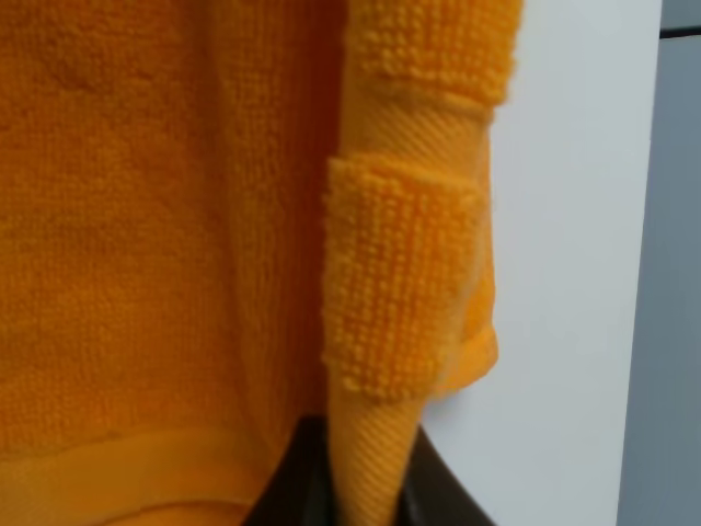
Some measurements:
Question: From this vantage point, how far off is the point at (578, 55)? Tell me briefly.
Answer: Along the camera's viewing axis, the point at (578, 55) is 19.9 centimeters out.

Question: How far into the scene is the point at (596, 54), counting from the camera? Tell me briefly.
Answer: Seen from the camera, the point at (596, 54) lies at a depth of 20.2 centimeters.

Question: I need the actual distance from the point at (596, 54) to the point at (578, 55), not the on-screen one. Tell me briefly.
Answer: The point at (578, 55) lies at a distance from the point at (596, 54) of about 0.7 centimeters.

